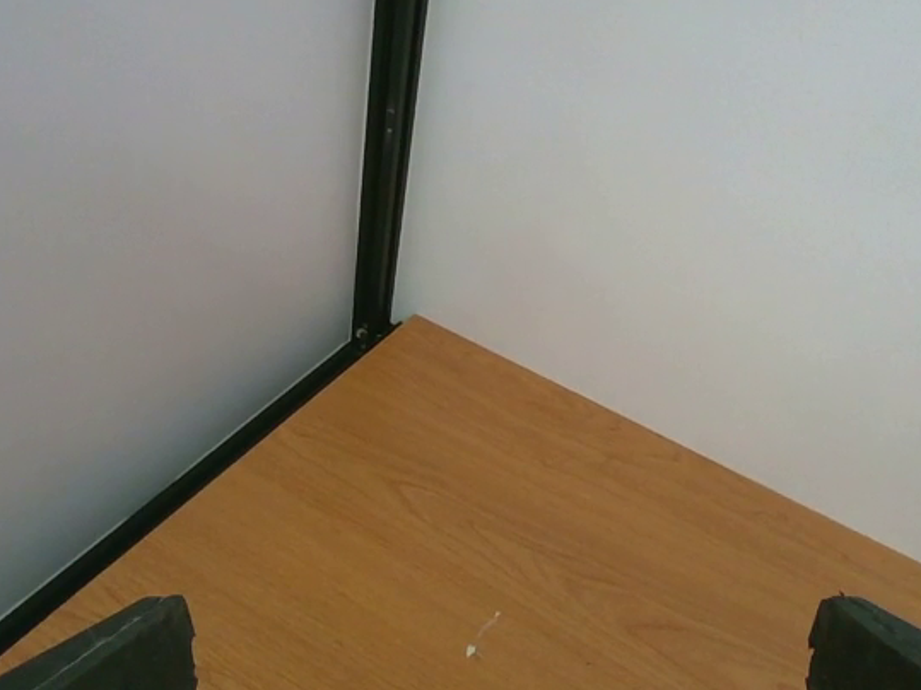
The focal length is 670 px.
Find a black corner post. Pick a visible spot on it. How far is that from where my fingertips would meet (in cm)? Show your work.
Where the fingertips would meet: pixel (502, 640), depth ≈ 9.5 cm
Black corner post: pixel (388, 87), depth ≈ 54.0 cm
Forward = object depth − fingertip depth = 54.0 − 9.5 = 44.5 cm
Right of the fingertips ≈ -8.9 cm
Down from the fingertips ≈ -28.7 cm
Total distance = √(forward² + right² + down²) = √(44.5² + (-8.9)² + (-28.7)²) = 53.7 cm
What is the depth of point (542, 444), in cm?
58.3
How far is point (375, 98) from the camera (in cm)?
54.8
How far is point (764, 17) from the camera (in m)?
0.420
